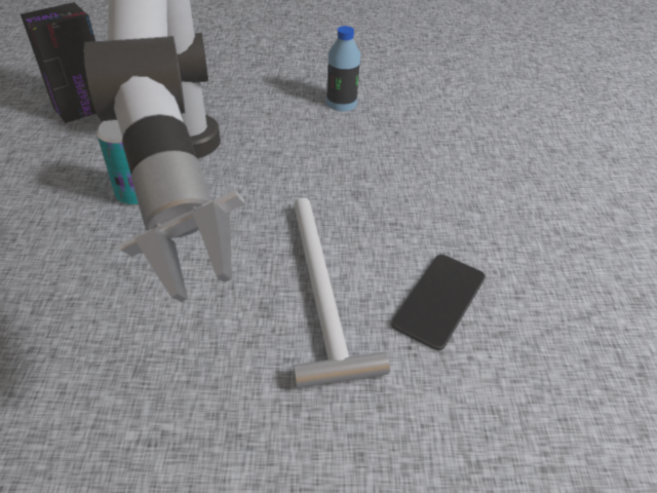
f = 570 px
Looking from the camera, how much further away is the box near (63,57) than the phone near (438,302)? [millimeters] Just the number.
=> 206
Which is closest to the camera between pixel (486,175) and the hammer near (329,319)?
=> hammer near (329,319)
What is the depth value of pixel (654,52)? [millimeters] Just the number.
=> 1305
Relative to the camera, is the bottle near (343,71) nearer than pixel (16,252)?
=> no
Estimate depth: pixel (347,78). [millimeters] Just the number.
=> 1035
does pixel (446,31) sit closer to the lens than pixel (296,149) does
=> no
